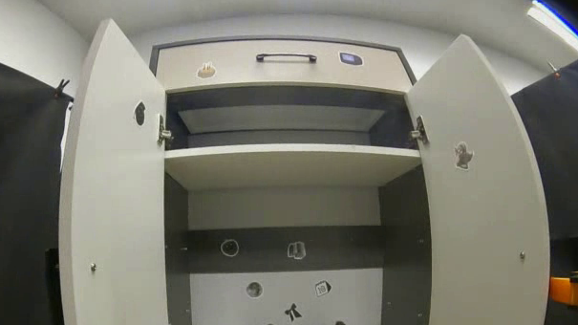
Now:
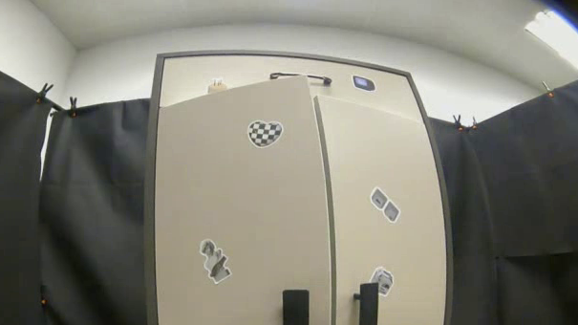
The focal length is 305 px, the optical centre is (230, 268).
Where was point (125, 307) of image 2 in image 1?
hidden
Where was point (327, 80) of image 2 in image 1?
[312, 58]
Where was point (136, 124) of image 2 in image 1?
hidden
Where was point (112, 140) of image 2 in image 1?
hidden
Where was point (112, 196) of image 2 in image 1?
hidden
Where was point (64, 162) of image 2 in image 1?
hidden
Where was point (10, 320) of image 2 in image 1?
[28, 299]
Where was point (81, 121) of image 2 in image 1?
hidden
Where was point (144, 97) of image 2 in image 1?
hidden
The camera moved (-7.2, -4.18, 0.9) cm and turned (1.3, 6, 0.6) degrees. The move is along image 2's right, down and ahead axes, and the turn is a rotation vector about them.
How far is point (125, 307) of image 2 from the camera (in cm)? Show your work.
Match in image 1: hidden, so can't triangulate
Estimated depth ≈ 103.9 cm
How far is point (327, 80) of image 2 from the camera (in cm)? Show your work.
Match in image 1: (312, 58)
Lens distortion: too large to triangulate
Estimated depth ≈ 44.8 cm
